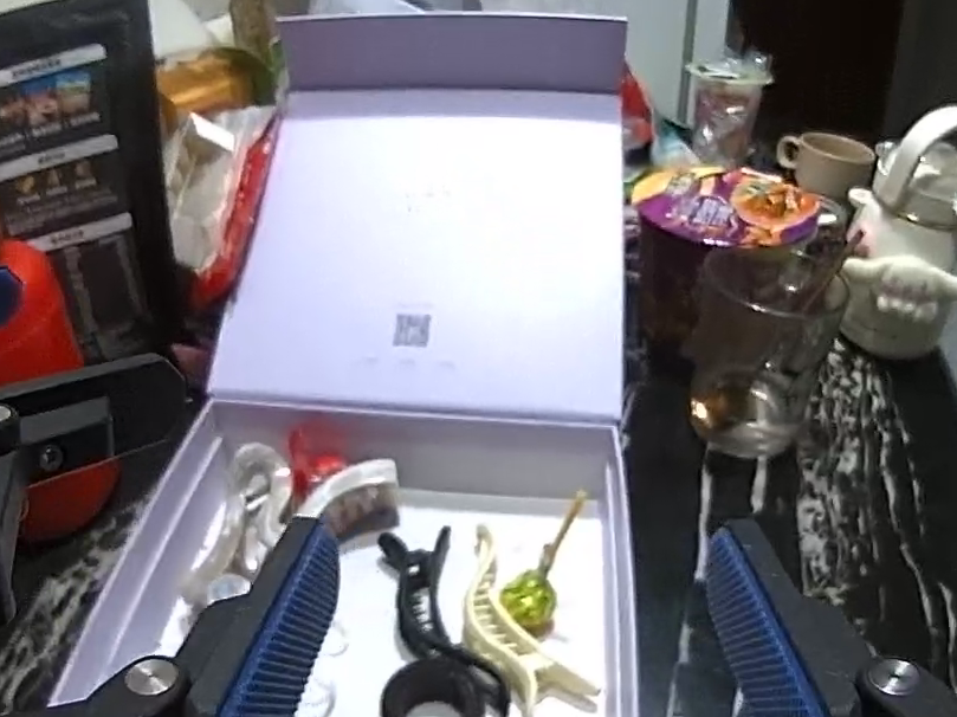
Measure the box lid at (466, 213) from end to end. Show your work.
Actual span ≈ 21.6 cm
Edges: (261, 206), (622, 219)
Apparent span = √((622 - 261)² + (219 - 206)²) = 361 px
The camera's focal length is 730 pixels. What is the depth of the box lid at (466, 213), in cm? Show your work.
Depth = focal length · actual span / apparent span = 730 · 21.6 / 361 = 43.7 cm
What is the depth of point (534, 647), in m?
0.295
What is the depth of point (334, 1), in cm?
53.3
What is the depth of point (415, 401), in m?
0.369
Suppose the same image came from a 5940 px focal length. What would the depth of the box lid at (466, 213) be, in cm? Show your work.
Depth = focal length · actual span / apparent span = 5940 · 21.6 / 361 = 355.4 cm
